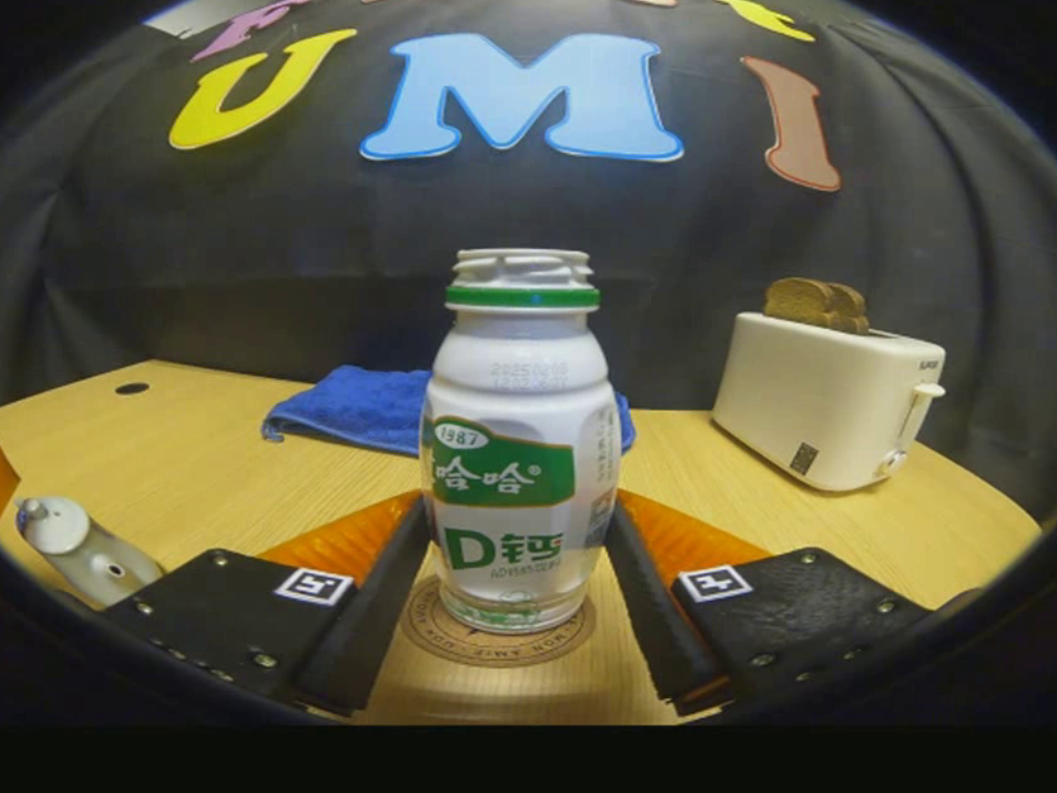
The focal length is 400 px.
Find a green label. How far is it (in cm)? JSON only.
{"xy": [494, 469], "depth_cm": 9.9}
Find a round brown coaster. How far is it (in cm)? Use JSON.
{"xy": [473, 646], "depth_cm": 11.9}
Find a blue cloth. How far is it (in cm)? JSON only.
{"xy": [360, 406], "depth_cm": 37.4}
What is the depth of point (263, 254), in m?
0.439
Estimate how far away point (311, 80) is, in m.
0.377
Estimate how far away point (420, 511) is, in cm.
12.6
